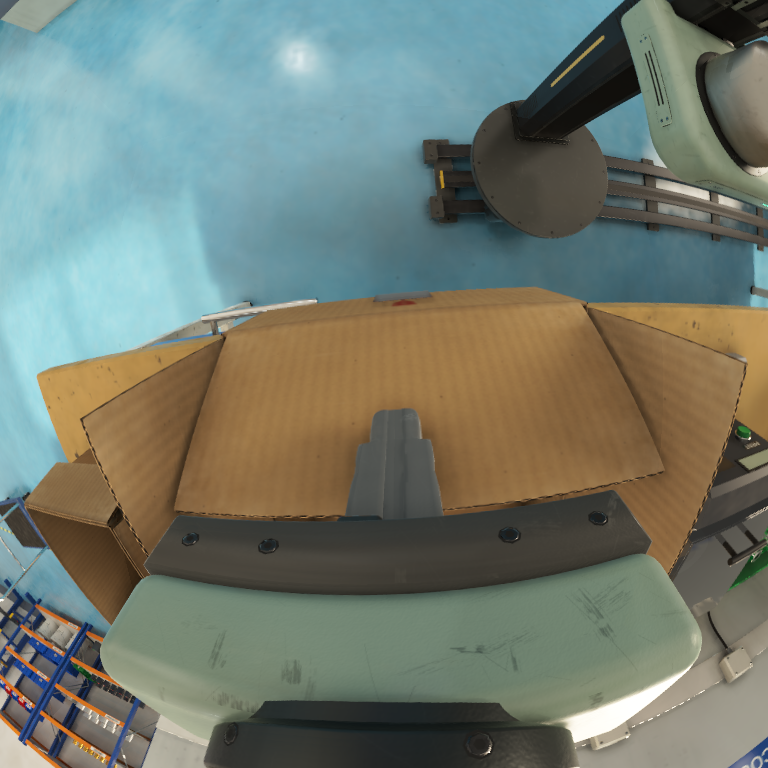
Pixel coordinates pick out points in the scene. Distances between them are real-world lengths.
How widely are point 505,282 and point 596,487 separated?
3.620ft

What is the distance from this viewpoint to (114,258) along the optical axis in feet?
3.636

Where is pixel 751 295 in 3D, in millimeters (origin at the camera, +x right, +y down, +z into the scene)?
(1820, -438, 1040)

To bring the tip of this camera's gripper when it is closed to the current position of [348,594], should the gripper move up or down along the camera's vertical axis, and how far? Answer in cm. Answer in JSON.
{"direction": "down", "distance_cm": 1.8}

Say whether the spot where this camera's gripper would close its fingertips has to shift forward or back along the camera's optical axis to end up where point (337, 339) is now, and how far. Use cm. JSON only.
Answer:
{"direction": "forward", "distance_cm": 5.5}

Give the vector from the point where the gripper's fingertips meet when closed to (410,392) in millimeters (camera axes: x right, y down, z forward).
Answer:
(8, -16, 23)

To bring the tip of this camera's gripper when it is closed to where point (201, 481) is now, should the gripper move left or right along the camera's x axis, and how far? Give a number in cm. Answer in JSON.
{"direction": "left", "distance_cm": 10.1}

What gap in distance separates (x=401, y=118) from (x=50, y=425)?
235.5 cm

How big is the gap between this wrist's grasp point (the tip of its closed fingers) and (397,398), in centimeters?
2.5

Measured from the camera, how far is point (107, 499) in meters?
0.271

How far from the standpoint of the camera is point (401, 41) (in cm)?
81.8

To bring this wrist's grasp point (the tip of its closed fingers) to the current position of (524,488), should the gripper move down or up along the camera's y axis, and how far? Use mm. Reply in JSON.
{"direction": "down", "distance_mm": 26}

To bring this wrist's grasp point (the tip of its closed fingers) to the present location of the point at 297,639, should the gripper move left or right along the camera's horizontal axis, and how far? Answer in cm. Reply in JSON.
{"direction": "left", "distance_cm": 2.0}

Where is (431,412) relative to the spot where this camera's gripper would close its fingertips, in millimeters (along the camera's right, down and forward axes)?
(18, -6, 14)

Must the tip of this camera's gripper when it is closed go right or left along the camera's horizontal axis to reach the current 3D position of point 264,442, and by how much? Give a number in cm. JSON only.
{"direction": "left", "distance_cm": 6.8}

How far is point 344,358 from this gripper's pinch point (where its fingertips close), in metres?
0.064

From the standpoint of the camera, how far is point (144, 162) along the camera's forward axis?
0.971 meters

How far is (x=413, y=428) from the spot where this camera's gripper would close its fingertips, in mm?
24

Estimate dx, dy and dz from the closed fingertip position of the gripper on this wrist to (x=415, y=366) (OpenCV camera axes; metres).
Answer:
(0.012, -0.030, 0.035)

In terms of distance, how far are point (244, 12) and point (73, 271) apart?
4.334 ft
